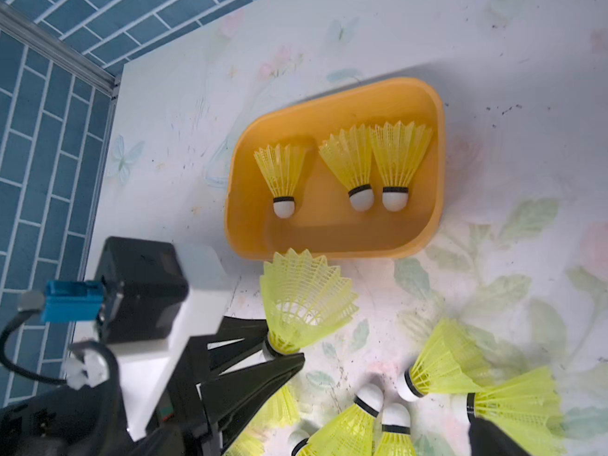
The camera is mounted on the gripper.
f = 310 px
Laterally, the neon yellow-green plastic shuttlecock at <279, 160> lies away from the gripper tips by 4.6 centimetres to the left.
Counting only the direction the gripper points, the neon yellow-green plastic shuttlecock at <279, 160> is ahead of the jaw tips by 32.6 centimetres.
